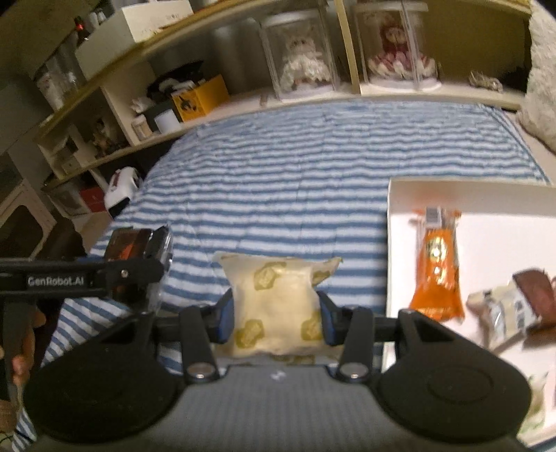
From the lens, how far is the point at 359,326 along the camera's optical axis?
80mm

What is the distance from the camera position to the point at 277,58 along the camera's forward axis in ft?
1.651

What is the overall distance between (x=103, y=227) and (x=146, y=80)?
65.2cm

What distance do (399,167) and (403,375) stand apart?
342 millimetres

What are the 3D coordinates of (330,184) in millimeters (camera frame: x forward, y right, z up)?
(344, 72, 71)

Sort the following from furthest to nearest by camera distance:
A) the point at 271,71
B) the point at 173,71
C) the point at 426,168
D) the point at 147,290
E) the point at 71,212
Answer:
1. the point at 71,212
2. the point at 173,71
3. the point at 271,71
4. the point at 426,168
5. the point at 147,290

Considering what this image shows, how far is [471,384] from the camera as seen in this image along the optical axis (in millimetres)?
41

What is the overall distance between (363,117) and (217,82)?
525 mm

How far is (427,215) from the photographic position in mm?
239

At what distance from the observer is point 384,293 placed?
9.29 inches

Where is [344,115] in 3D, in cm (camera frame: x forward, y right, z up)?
(45.0, 12.9, 23.2)

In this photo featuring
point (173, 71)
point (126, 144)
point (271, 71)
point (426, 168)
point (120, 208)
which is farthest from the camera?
point (126, 144)

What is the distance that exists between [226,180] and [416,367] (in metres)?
0.390

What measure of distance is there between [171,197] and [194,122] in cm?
36.2

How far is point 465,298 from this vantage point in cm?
19.8

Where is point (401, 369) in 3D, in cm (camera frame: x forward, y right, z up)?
(5.3, 3.1, -3.4)

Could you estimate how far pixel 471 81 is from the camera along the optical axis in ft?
1.397

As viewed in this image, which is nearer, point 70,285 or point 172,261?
point 70,285

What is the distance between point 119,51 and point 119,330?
72.2 centimetres

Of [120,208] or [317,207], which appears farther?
[120,208]

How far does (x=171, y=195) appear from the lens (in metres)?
0.417

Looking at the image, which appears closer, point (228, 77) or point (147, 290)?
point (147, 290)

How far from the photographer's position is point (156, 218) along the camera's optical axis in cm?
38.7
